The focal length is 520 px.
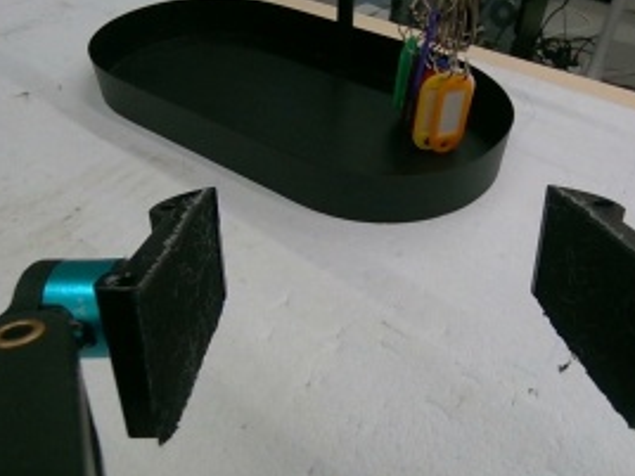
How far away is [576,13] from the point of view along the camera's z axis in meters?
2.29

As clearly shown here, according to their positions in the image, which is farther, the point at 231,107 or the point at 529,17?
the point at 529,17

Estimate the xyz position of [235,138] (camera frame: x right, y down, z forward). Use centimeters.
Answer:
(-4.3, -5.3, 27.7)

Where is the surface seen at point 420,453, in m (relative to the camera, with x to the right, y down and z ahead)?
(0.036, 0.075, 0.176)

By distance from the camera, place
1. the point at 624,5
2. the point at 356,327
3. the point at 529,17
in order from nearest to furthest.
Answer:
the point at 356,327, the point at 624,5, the point at 529,17

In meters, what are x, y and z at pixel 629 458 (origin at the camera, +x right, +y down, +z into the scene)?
(0.109, 0.077, 0.173)

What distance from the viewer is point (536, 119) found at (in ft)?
1.12

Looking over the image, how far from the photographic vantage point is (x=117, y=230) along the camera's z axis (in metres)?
0.26

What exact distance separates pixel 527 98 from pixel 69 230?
30.8 cm

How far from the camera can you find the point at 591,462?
17.2 cm

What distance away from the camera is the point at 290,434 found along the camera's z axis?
0.18 metres

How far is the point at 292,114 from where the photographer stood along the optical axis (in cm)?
34.4

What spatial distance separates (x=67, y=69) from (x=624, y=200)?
0.39 metres

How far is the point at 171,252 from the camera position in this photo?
0.09 meters

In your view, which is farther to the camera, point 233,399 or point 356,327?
point 356,327

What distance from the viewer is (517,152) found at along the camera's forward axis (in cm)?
31.3

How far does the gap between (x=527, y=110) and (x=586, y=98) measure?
53 millimetres

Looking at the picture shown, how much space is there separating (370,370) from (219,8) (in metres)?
0.34

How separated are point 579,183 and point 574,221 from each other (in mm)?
223

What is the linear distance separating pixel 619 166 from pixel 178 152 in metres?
0.26

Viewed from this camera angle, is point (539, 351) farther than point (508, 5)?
No

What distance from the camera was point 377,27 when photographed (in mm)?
479

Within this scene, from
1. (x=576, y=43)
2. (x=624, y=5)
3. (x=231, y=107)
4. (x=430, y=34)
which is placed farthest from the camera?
(x=576, y=43)
